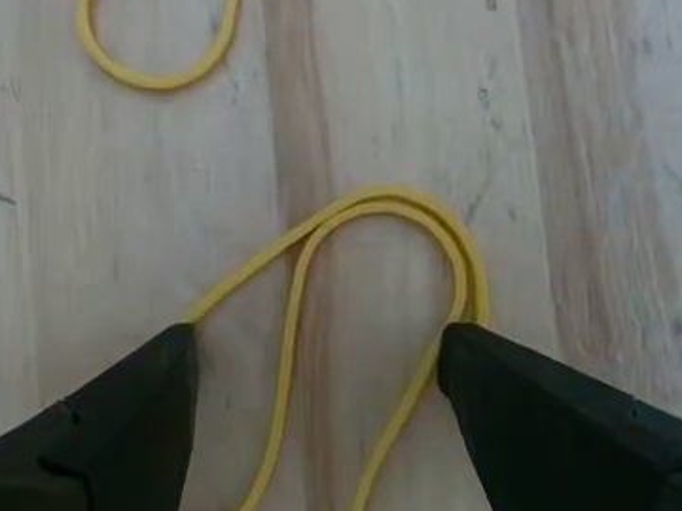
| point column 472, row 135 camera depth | 11.0 cm. |
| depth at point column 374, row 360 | 10.9 cm. |
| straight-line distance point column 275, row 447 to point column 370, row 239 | 4.0 cm. |
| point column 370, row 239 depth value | 10.9 cm. |
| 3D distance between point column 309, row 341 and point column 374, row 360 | 1.2 cm. |
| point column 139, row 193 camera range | 10.5 cm. |
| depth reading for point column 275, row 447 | 10.7 cm. |
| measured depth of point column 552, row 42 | 11.1 cm. |
